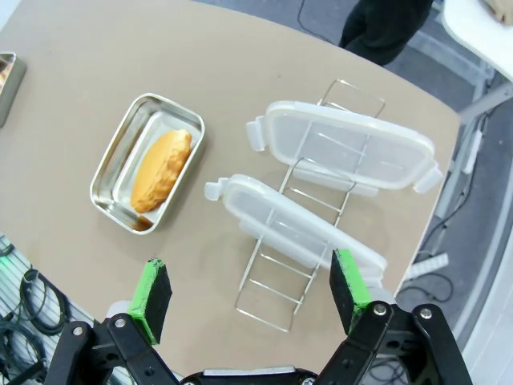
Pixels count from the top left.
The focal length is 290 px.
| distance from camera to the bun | 15.7 in. |
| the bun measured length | 5.6 in. |
